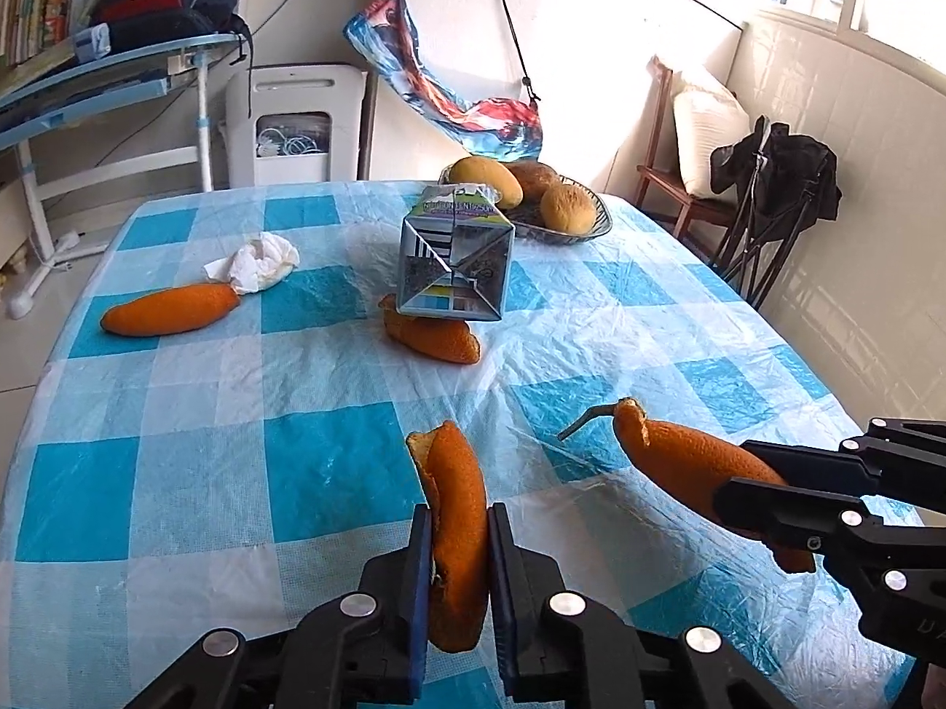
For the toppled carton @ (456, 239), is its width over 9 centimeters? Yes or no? No.
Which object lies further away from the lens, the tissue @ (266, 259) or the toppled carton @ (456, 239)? the tissue
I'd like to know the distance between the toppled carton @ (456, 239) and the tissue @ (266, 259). Looks like 5 inches.
